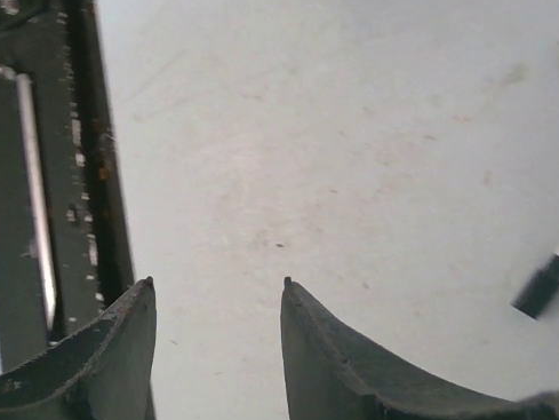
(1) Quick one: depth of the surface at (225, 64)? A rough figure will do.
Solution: 14 inches
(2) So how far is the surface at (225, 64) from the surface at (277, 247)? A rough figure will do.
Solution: 5 inches
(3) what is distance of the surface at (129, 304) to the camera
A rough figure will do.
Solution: 4 inches
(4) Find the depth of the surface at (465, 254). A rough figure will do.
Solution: 11 inches
